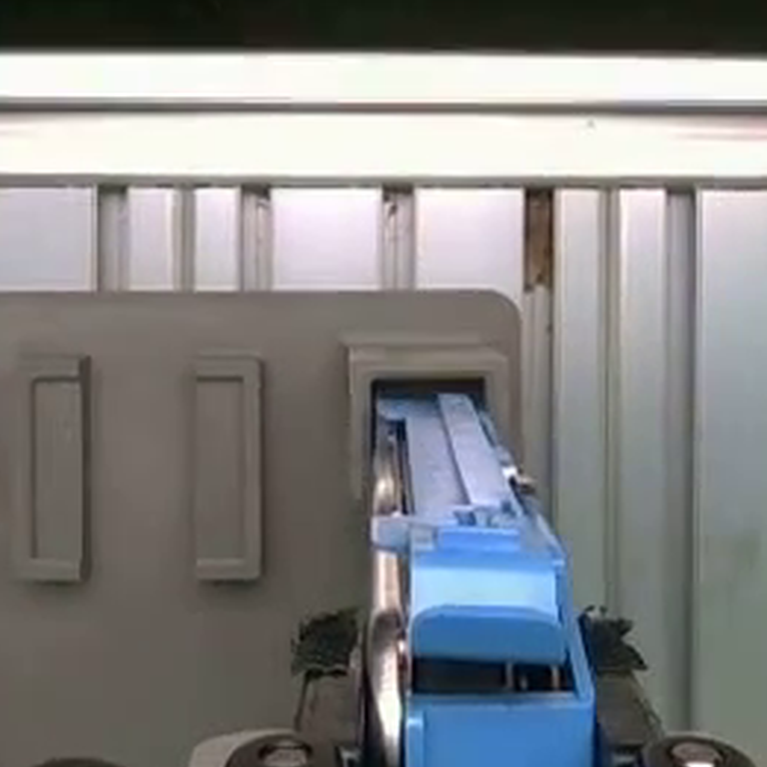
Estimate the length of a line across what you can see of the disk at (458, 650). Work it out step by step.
Real size ≈ 2.6 cm
Edges: (368, 650), (586, 650)
Size in the image = 586 - 368 = 218 px
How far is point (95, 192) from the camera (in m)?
0.326
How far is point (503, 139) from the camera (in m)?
0.329
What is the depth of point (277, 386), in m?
0.316
